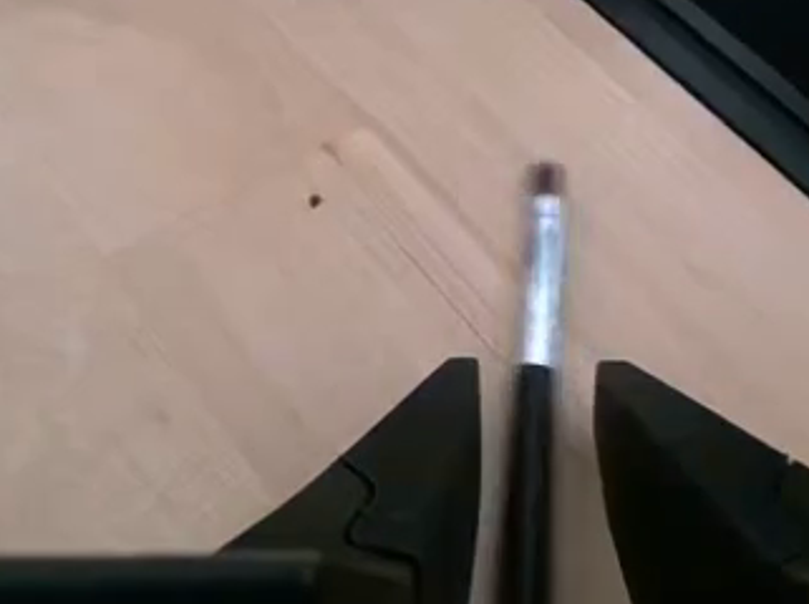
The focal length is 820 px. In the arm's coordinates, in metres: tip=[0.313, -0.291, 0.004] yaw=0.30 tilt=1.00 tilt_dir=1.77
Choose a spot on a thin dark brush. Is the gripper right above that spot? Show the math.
Thin dark brush: pixel (535, 328)
Spot straight below the gripper: (534, 415)
Offset right in the picture ~ 0.000 m
Offset up in the picture ~ 0.014 m
Picture right, in the arm's axes = (cos(yaw), sin(yaw)) = (cos(0.30), sin(0.30)) = (0.955, 0.296)
Picture up, in the arm's axes = (-sin(yaw), cos(yaw)) = (-0.296, 0.955)
Move = offset right * picture right + offset up * picture up = 0.000 * (0.955, 0.296) + 0.014 * (-0.296, 0.955) = (-0.004, 0.013) m
New position = tip + move = (0.313, -0.291) + (-0.004, 0.013) = (0.309, -0.278) m
Length of the move = sqrt((-0.004)**2 + 0.013**2) = 0.014 m
Lined up (within 0.02 m)? 0.014 < 0.02, so yes
